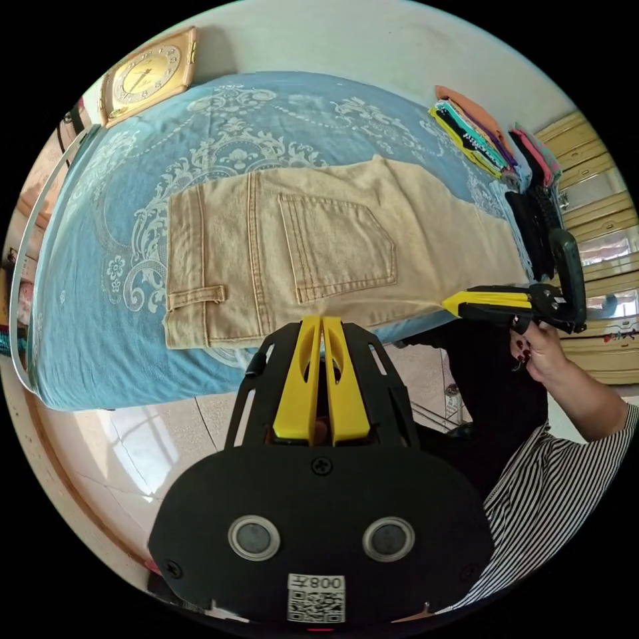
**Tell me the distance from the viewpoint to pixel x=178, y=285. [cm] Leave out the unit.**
22.1

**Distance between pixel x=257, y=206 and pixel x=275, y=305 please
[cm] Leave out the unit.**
18.4

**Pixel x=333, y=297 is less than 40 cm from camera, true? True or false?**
true

